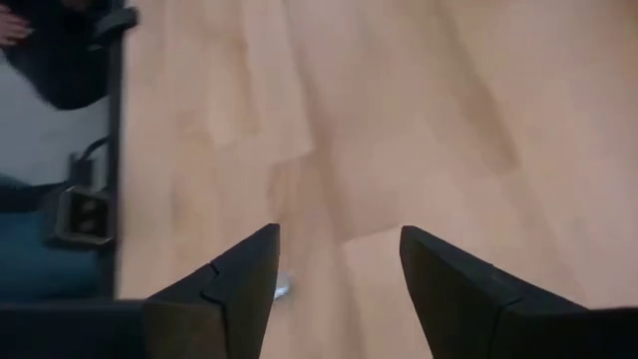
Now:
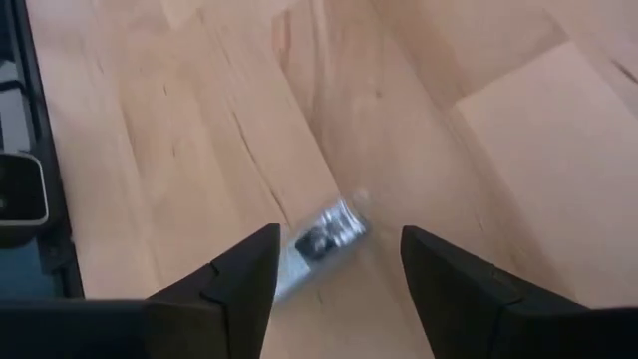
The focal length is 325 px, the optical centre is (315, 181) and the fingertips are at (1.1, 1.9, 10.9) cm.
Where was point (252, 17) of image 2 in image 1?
[260, 159]
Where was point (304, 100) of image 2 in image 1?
[274, 214]
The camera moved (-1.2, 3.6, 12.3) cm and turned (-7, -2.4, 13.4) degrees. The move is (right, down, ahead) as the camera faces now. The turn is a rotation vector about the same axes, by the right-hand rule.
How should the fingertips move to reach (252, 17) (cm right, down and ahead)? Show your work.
Match in image 1: (260, 159)
Lens distortion: small
Corrected for the turn = (260, 159) rotated by (7, 2.4, -13.4) degrees = (265, 131)
Shift in y = 131 − 17 = 114 px
Pixels from centre = 131 − 181 = -50 px
Depth = (focal length × move down − pixels from centre × move ahead) ÷ shift = (325 × 3.6 − (-50) × 12.3) ÷ 114 = (1170 − (-615)) ÷ 114 = 1785 ÷ 114 = 15.7 cm
Right of the camera = (x − centre x) × depth ÷ focal length = (252 − 315) × 15.7 ÷ 325 = -3.0 cm
Down from the camera = (y − centre y) × depth ÷ focal length = (17 − 181) × 15.7 ÷ 325 = -7.9 cm
Offset = (right, down, depth) − fingertips = (-3.0, -7.9, 15.7) − (1.1, 1.9, 10.9) = (-4.1, -9.8, 4.8) cm
Between the fingers? no
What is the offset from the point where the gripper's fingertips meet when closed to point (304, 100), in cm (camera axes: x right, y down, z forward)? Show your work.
Match in image 1: (274, 214)
Lens distortion: small
Corrected for the turn = (274, 214) rotated by (7, 2.4, -13.4) degrees = (292, 181)
Shift in y = 181 − 100 = 81 px
Pixels from centre = 181 − 181 = 0 px
Depth = (focal length × move down − pixels from centre × move ahead) ÷ shift = (325 × 3.6 − 0 × 12.3) ÷ 81 = (1170 − 0) ÷ 81 = 1170 ÷ 81 = 14.4 cm
Right of the camera = (x − centre x) × depth ÷ focal length = (304 − 315) × 14.4 ÷ 325 = -0.5 cm
Down from the camera = (y − centre y) × depth ÷ focal length = (100 − 181) × 14.4 ÷ 325 = -3.6 cm
Offset = (right, down, depth) − fingertips = (-0.5, -3.6, 14.4) − (1.1, 1.9, 10.9) = (-1.6, -5.5, 3.5) cm
Between the fingers? no
